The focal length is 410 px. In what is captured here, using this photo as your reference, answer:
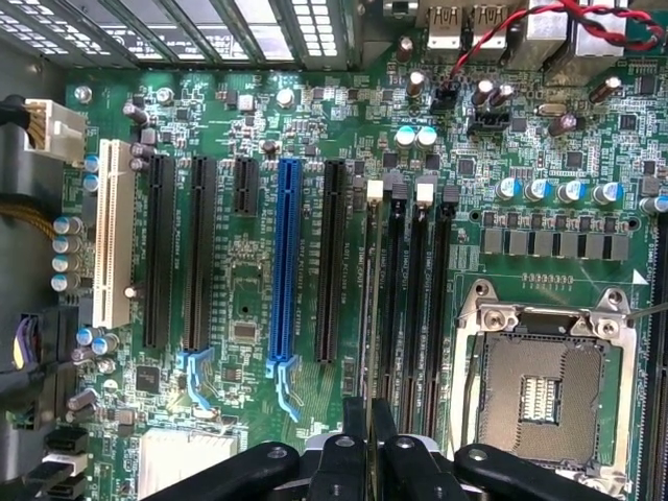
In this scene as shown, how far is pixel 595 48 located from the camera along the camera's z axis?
14.8 centimetres

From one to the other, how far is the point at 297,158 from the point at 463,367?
0.399 feet

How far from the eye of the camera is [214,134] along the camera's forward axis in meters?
0.194

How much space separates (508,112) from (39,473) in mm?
267

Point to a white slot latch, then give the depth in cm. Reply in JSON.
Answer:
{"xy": [374, 190], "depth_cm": 16.9}

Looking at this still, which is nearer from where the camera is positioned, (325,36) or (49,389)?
(325,36)

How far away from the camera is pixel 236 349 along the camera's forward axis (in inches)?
7.71

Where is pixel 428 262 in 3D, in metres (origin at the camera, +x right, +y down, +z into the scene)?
(0.043, 0.003, 0.184)

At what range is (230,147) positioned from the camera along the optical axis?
193 millimetres

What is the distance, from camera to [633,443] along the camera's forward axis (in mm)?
178

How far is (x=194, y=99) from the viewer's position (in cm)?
19.5

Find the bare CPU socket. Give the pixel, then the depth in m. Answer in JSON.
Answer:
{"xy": [538, 386], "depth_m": 0.181}

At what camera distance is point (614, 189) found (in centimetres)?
16.9

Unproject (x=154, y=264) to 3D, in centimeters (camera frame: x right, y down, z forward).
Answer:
(-8.3, 0.4, 19.0)

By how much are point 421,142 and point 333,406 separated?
0.126 m

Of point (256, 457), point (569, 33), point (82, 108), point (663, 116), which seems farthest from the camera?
point (82, 108)

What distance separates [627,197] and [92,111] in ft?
0.823

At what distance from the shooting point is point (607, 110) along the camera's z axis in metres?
0.176

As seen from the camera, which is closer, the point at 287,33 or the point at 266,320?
the point at 287,33
